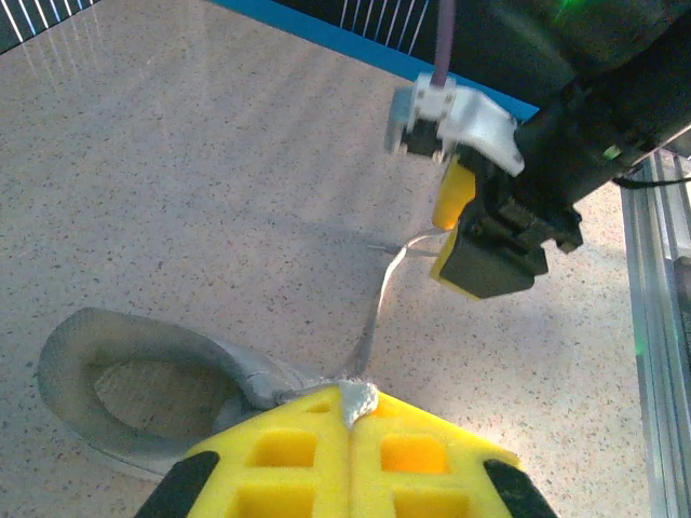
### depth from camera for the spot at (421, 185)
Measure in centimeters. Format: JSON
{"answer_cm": 45.6}

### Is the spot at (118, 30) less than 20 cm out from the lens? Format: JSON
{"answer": false}

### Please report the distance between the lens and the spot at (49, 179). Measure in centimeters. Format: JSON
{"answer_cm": 36.4}

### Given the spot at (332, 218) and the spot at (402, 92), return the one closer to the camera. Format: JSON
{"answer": "spot at (402, 92)"}

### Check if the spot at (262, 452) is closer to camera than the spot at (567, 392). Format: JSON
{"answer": true}

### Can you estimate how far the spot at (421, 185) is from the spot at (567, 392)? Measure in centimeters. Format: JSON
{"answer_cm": 24.3}

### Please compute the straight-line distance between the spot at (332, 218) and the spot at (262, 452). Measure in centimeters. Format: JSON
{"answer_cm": 34.1}

